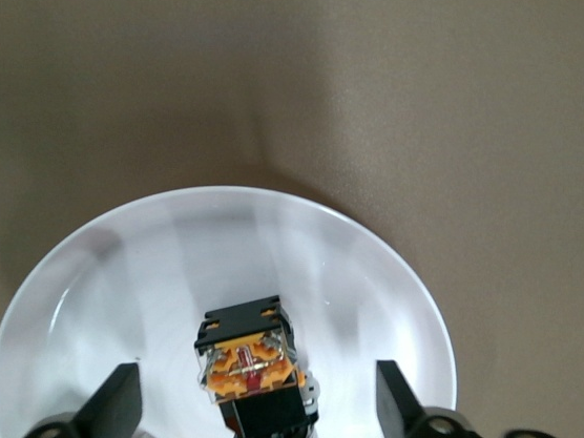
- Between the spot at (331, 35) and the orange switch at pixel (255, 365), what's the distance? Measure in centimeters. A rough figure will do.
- 12cm
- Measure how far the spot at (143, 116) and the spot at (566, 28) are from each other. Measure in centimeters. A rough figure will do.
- 16cm
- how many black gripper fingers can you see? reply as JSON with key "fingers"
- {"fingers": 2}
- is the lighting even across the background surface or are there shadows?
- uneven, with soft shadows
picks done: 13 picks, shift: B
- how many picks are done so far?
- 13 picks
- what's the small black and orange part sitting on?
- a white plate
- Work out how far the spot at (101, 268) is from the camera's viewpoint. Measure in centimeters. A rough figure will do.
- 16cm
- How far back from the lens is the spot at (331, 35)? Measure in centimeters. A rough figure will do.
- 15cm
